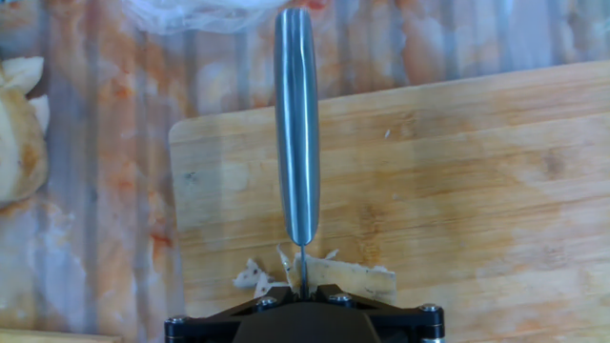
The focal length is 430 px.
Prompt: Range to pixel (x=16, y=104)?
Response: About 0.305 meters.

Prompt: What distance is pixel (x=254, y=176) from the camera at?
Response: Its depth is about 0.308 meters.

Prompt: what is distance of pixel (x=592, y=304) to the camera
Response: Depth: 0.287 meters.

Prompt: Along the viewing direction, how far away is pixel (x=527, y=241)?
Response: 0.293 meters from the camera.

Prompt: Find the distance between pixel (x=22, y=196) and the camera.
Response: Depth: 0.326 meters.

